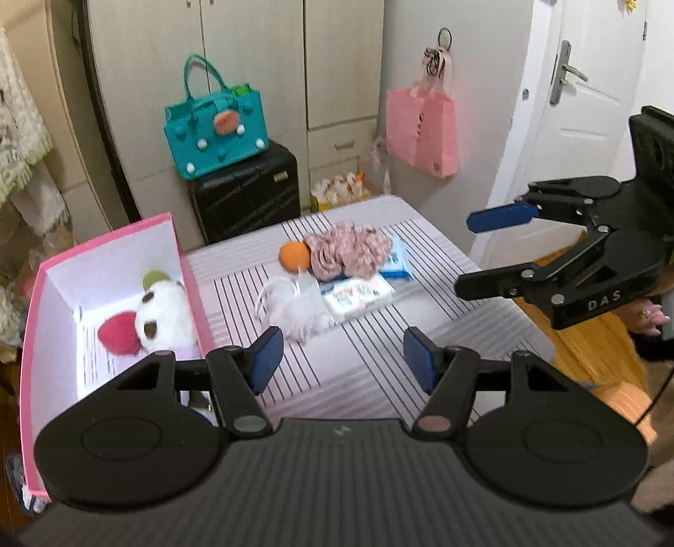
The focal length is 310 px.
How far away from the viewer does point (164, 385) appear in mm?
70

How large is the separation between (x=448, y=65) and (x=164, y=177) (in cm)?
101.8

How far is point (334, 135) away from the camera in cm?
123.4

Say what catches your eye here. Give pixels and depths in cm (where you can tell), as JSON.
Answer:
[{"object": "pink frilly cloth", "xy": [350, 250], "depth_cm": 37.7}, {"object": "white door", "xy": [590, 105]}, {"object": "striped table", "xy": [379, 349], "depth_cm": 34.1}, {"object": "pink box", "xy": [185, 269]}, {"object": "white mesh puff", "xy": [295, 309]}, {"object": "pink bag", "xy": [421, 126], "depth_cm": 97.8}]

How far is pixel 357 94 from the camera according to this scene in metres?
1.15

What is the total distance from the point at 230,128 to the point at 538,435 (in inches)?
36.01

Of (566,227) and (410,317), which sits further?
(566,227)

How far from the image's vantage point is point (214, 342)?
0.33 meters

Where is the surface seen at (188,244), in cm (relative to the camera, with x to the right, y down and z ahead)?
(-60.9, -6.2, 116.9)

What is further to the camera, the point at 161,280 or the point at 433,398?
the point at 161,280

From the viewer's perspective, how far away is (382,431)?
0.06m

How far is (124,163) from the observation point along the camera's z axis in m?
0.82

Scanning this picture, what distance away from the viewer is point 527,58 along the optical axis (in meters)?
0.58

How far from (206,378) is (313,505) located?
67mm

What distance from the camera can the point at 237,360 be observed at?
104 millimetres

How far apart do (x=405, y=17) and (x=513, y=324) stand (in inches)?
44.34

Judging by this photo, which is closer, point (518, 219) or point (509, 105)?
point (518, 219)

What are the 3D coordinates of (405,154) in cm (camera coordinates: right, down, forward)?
(23.9, -38.6, 108.9)
